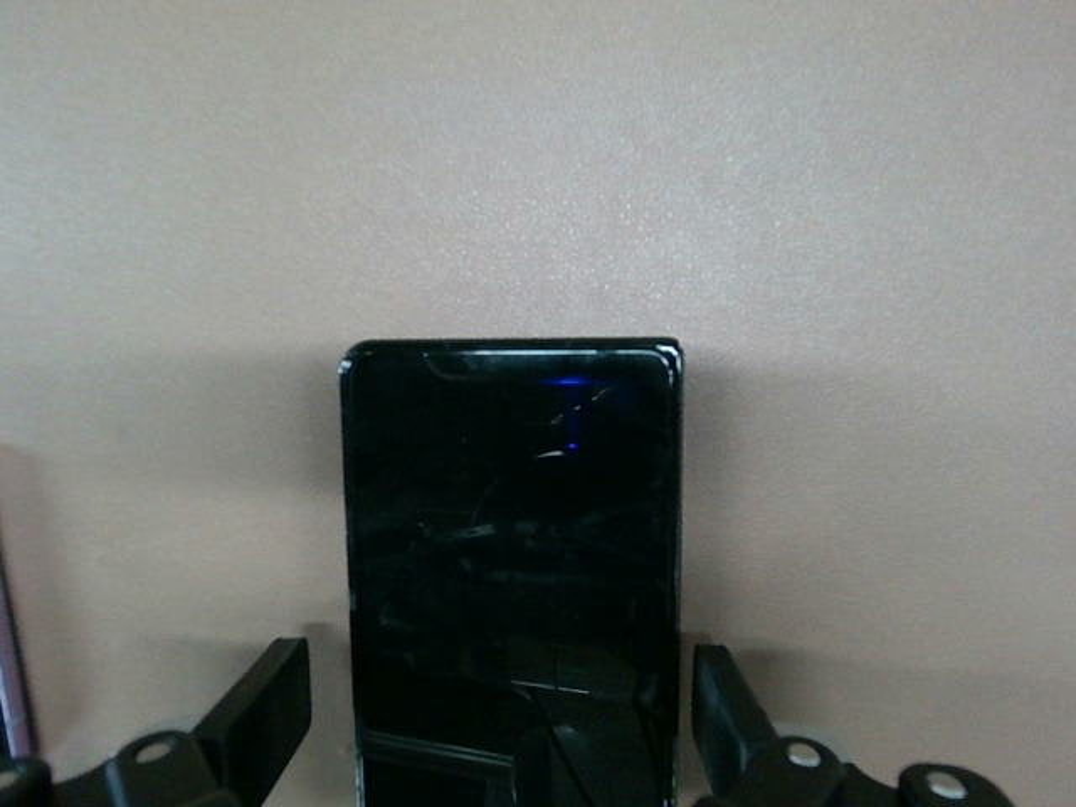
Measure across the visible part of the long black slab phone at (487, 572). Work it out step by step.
Actual size ~ 7.0 cm
Edges: (348, 572), (680, 572)
Apparent size = 680 - 348 = 332 px
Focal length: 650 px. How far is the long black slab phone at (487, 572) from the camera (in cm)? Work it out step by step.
Distance from the camera = focal length * actual size / apparent size = 650 * 7.0 / 332 = 13.7 cm
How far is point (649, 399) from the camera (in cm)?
12.8
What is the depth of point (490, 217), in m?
0.138
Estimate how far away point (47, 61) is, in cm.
13.8
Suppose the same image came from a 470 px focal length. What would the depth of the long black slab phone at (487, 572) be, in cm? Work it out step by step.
Distance from the camera = focal length * actual size / apparent size = 470 * 7.0 / 332 = 9.9 cm
